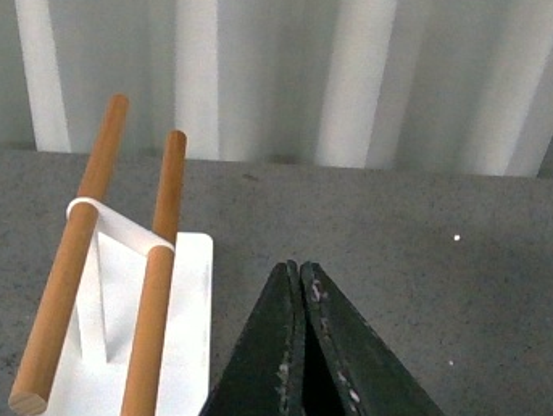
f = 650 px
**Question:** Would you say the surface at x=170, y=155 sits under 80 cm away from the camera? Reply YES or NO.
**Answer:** YES.

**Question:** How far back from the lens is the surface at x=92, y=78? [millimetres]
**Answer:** 584 mm.

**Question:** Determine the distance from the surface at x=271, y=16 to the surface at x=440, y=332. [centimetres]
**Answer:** 29.4 cm.

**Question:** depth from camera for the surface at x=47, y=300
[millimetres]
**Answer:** 274 mm.

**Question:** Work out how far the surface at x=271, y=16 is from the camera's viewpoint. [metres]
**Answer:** 0.557 m.

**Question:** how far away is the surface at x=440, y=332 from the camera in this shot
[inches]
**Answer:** 19.0 in.

